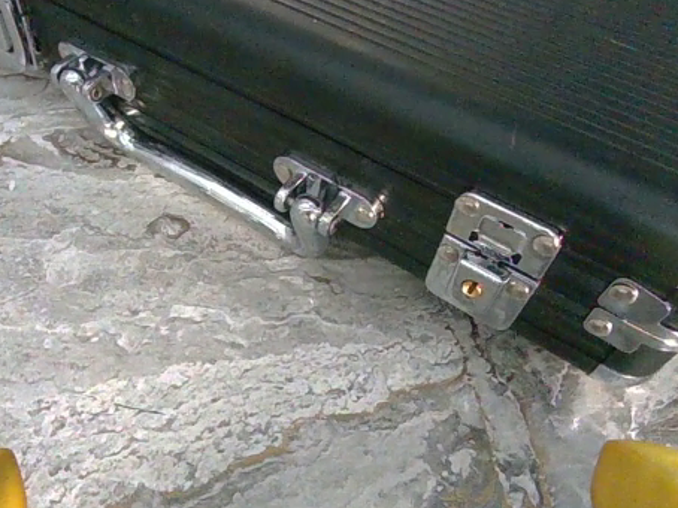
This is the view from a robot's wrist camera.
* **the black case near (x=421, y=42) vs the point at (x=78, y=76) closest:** the black case near (x=421, y=42)
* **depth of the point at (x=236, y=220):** 8.1 in
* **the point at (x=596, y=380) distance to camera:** 7.2 in
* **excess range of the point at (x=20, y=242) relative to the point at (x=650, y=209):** 2.2 in
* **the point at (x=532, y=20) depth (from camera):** 6.9 in
